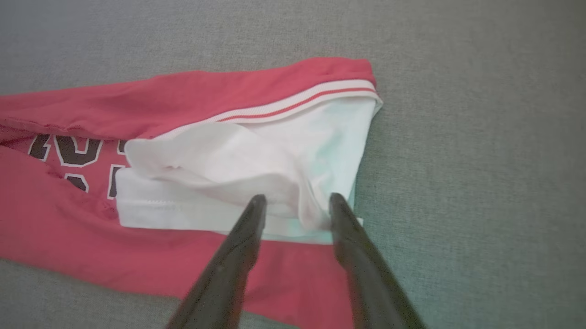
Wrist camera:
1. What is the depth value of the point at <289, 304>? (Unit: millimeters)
138 millimeters.
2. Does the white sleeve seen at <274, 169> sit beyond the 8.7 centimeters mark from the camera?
Yes.
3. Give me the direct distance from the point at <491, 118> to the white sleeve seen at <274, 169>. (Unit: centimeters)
16.2 centimeters.
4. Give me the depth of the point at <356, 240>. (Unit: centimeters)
8.2 centimeters.
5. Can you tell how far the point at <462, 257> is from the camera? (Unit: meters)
0.136 meters.
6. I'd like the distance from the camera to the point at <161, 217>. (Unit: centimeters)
14.7 centimeters.
